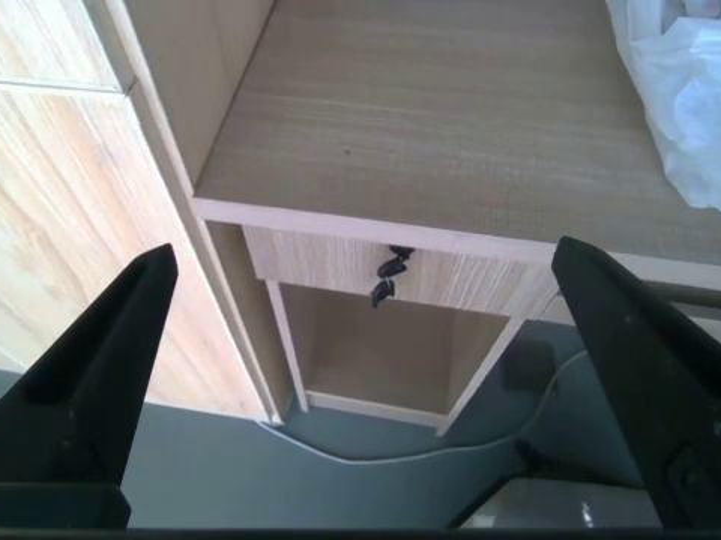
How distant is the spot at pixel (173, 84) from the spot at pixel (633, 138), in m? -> About 0.361 metres.
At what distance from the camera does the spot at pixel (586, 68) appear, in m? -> Roughly 0.467 metres.
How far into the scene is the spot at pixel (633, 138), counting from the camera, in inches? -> Estimated at 16.5 inches.
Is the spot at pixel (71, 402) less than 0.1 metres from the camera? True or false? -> true
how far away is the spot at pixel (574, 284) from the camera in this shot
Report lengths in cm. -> Depth: 12.4 centimetres.
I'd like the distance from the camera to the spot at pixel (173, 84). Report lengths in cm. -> I'd estimate 31.6 centimetres.
